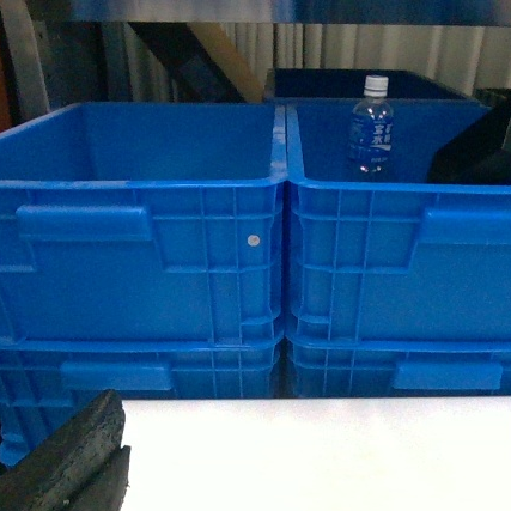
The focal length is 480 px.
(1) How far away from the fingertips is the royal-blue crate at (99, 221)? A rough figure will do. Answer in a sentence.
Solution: The Euclidean distance from the gripper fingertips to the royal-blue crate at (99, 221) is 32 cm.
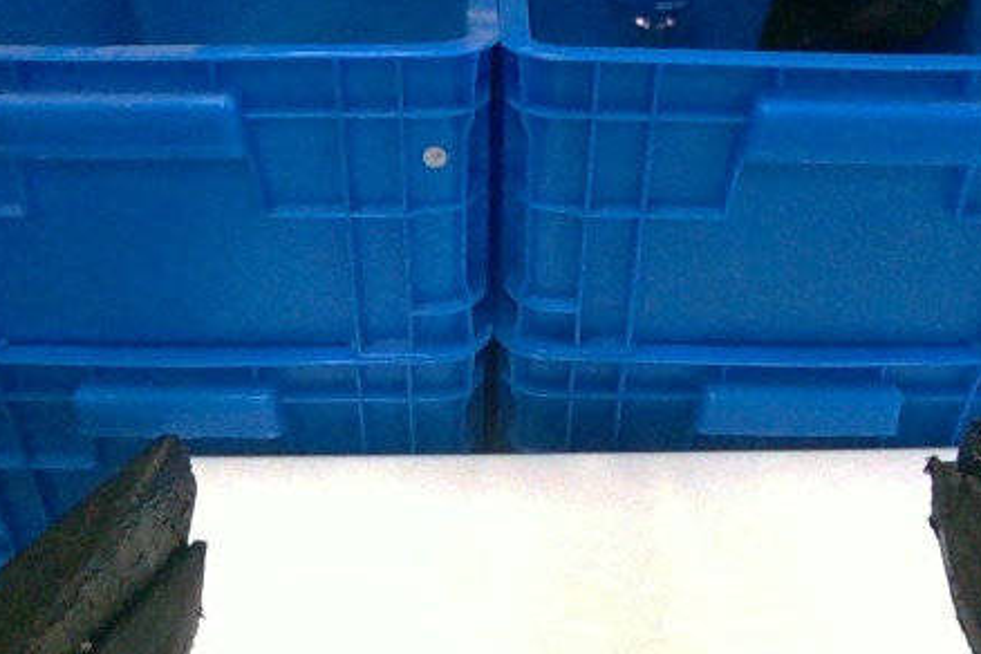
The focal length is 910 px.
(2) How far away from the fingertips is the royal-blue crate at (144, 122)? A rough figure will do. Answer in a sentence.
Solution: The Euclidean distance from the gripper fingertips to the royal-blue crate at (144, 122) is 32 cm.
